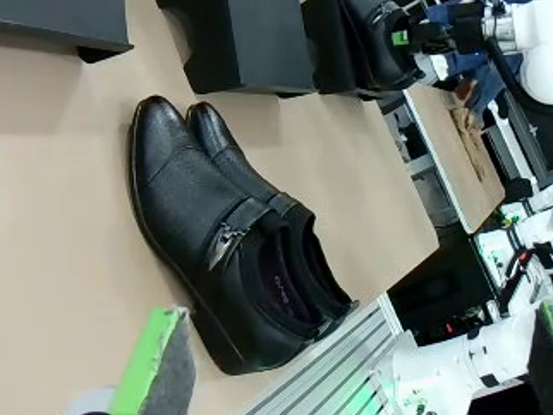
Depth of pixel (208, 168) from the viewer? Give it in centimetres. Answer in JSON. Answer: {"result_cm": 56.8}
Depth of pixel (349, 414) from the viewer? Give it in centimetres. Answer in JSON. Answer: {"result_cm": 97.0}
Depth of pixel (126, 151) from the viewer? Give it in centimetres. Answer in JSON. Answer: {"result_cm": 56.5}
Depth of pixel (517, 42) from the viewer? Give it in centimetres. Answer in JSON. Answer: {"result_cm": 95.4}
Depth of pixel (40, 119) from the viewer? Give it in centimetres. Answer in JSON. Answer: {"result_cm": 48.4}
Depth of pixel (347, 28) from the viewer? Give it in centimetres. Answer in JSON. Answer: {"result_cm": 104.2}
